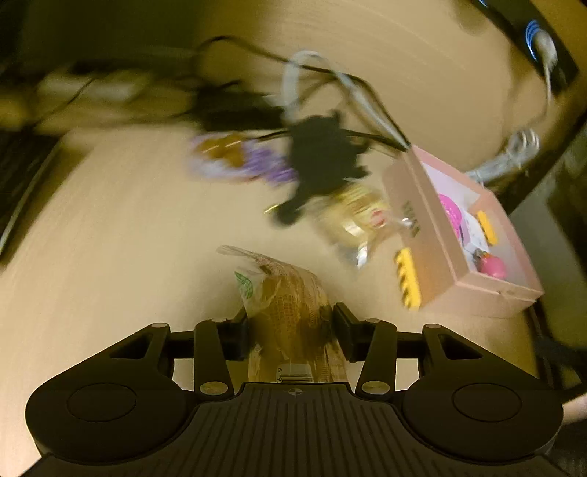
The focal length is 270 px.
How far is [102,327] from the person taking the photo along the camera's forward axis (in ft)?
0.494

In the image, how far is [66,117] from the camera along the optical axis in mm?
249

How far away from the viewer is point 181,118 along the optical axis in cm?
31.4

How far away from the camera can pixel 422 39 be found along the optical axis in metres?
0.273

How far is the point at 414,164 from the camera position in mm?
313

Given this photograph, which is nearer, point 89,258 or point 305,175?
point 89,258

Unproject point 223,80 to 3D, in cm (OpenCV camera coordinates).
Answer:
(-9.5, -23.9, 34.2)

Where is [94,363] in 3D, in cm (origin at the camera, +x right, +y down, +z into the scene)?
(-5.6, 3.4, 6.1)

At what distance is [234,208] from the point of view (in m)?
0.254

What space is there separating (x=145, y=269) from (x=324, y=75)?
1.109ft

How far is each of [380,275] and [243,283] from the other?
0.171 meters

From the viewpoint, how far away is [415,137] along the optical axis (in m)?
0.405

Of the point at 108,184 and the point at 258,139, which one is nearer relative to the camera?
the point at 108,184

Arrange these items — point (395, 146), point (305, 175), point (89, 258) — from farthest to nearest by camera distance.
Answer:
point (395, 146) > point (305, 175) > point (89, 258)

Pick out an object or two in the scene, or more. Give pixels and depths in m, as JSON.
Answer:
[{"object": "purple packet", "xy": [238, 157], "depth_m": 0.282}, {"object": "table", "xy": [110, 237], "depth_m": 0.191}, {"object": "yellow strip", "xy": [406, 279], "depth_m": 0.264}, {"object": "gold packet", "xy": [360, 213], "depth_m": 0.238}]

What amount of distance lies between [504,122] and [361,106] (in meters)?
0.275

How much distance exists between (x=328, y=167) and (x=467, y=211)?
311 millimetres

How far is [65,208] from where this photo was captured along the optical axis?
18.6 centimetres
